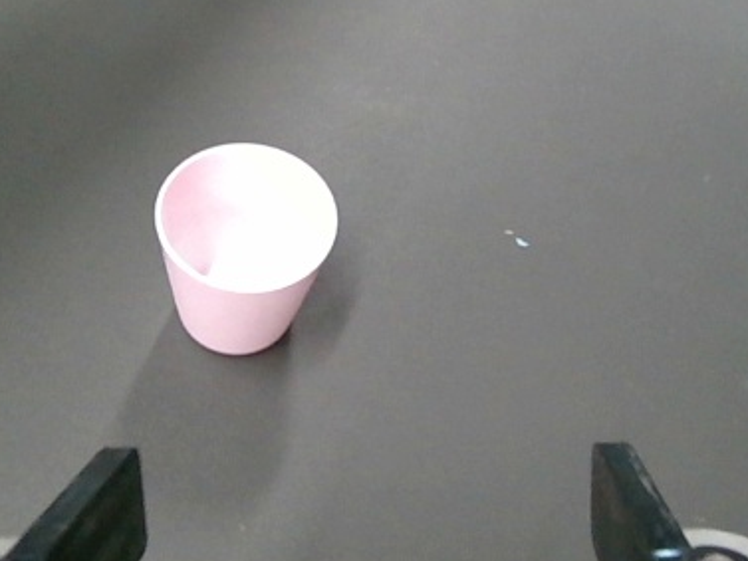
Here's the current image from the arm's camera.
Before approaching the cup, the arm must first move 7.7 centimetres left and 2.3 centimetres up.
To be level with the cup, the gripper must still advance 22.3 centimetres.
